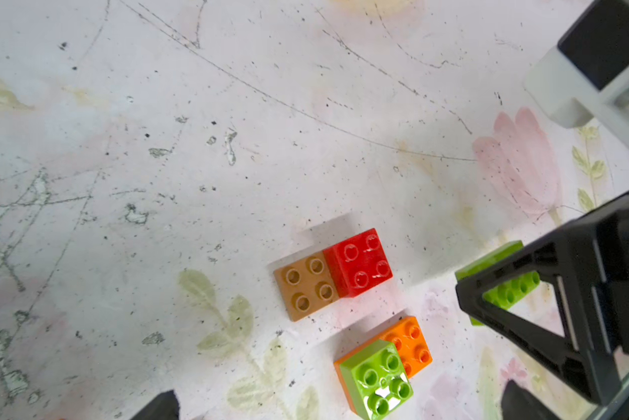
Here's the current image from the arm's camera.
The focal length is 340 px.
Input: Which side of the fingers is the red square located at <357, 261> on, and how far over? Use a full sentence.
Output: With respect to the gripper tips, the lateral displacement of the red square located at <357, 261> is 0.9 cm to the right.
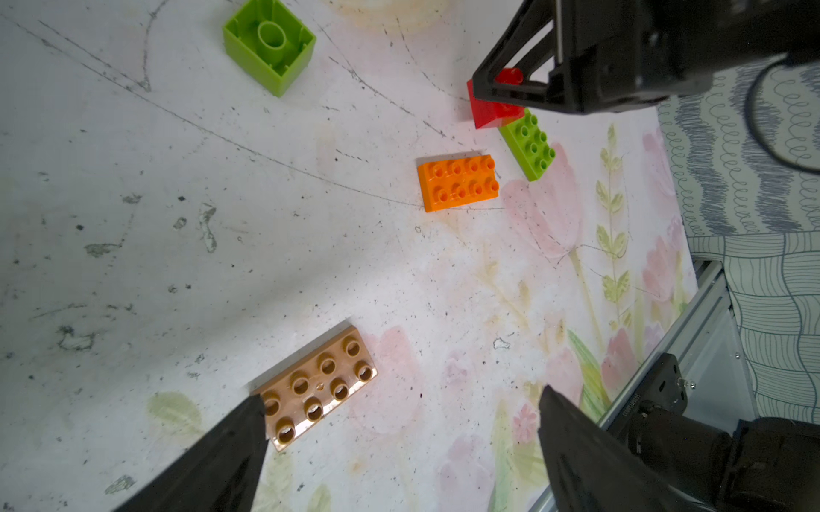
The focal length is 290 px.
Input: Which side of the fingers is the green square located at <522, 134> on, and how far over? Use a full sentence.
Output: With respect to the gripper tips, the lateral displacement of the green square located at <522, 134> is 9.7 cm to the right.
